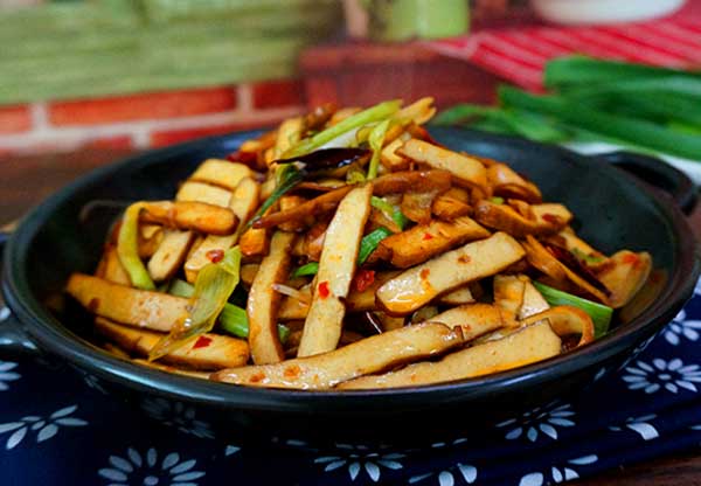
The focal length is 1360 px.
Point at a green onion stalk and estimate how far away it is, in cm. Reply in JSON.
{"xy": [203, 303], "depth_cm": 42.6}
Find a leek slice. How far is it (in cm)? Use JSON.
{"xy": [346, 127], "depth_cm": 47.0}
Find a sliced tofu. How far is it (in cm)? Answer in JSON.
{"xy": [349, 360], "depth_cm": 38.4}
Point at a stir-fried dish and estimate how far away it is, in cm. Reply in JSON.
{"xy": [352, 262], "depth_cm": 41.4}
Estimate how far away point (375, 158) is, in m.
0.449
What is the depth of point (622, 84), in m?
0.685
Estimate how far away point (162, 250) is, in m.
0.458
